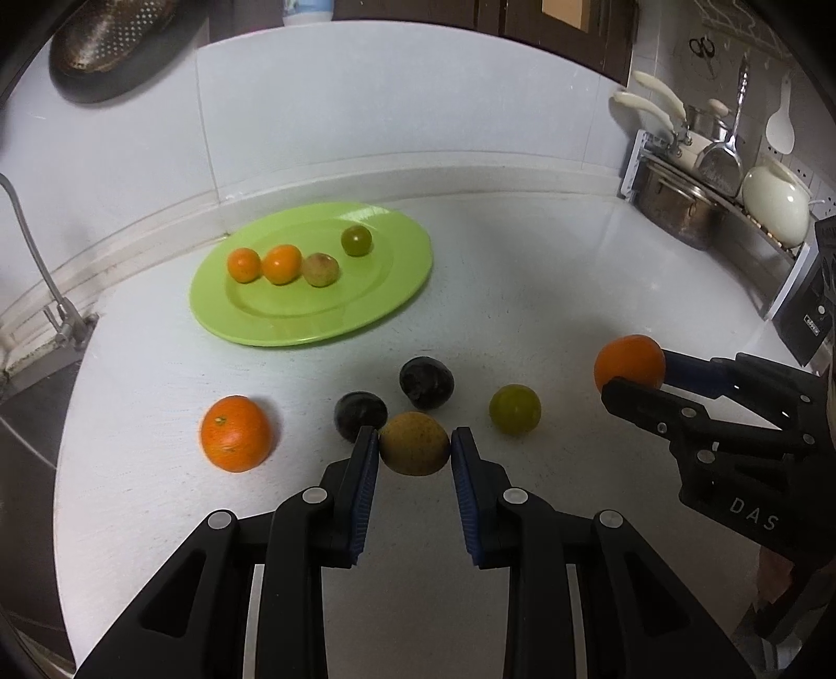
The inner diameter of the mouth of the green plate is 193 mm.
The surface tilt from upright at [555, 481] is 90°.
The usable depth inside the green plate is 15 mm.
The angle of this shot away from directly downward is 44°.
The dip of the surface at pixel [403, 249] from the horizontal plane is 17°.
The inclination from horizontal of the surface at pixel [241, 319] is 19°.
